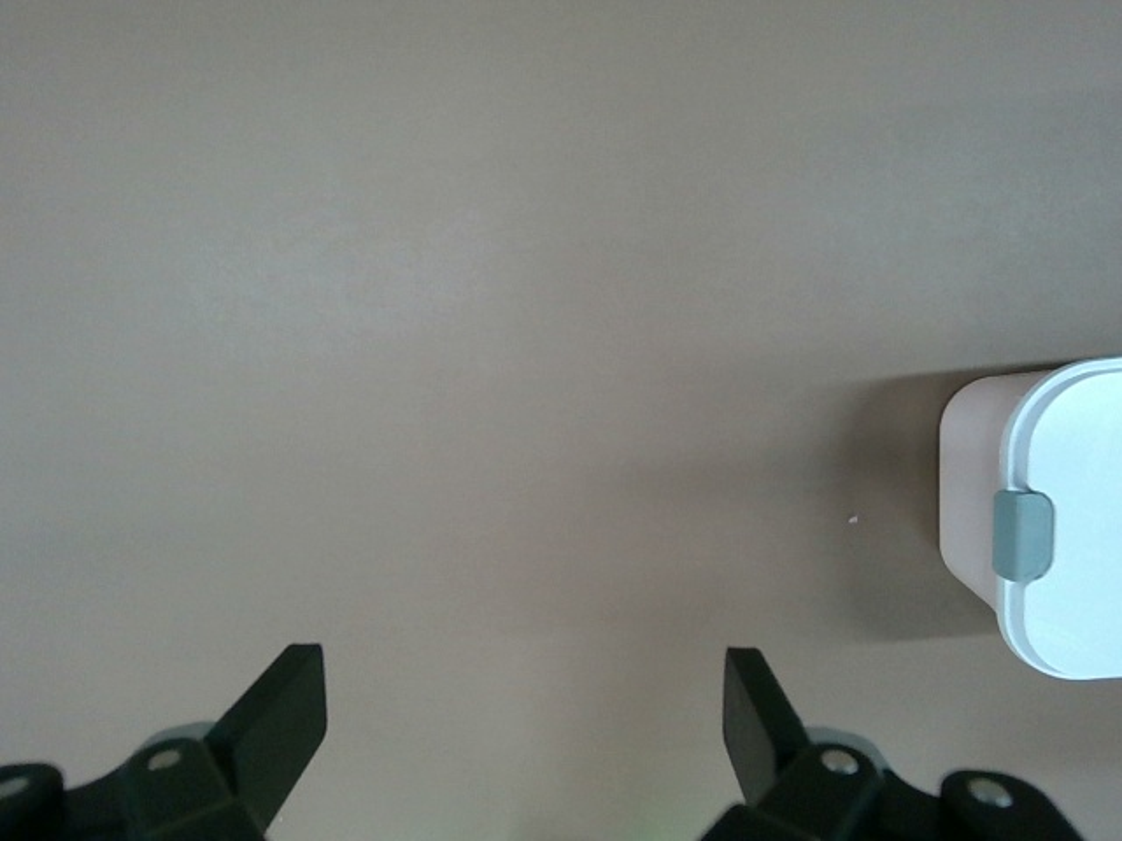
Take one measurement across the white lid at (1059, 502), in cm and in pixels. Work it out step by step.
Physical size ~ 22.0 cm
Edge pixels: (1059, 370), (1059, 675)
Apparent size = 675 - 370 = 305 px
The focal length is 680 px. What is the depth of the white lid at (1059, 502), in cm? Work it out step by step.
Distance from the camera = focal length * physical size / apparent size = 680 * 22.0 / 305 = 49.0 cm
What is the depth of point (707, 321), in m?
0.595
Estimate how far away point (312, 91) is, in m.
0.564
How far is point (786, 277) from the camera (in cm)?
59.0
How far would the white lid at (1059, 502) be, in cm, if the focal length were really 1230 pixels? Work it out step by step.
Distance from the camera = focal length * physical size / apparent size = 1230 * 22.0 / 305 = 88.7 cm
